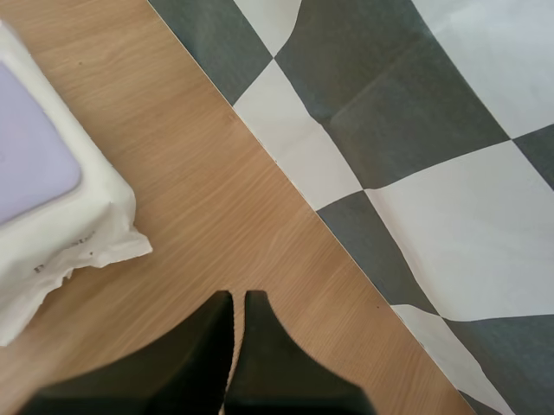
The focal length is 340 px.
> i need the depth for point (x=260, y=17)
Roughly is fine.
12 in.
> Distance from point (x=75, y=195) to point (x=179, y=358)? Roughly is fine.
7 in.
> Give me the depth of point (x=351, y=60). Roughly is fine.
9 in.
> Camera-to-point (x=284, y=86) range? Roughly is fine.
13 in.
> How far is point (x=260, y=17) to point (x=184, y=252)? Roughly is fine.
9 in.
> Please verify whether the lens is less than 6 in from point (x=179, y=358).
Yes.
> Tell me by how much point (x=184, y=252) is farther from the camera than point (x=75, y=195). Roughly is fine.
4 in.
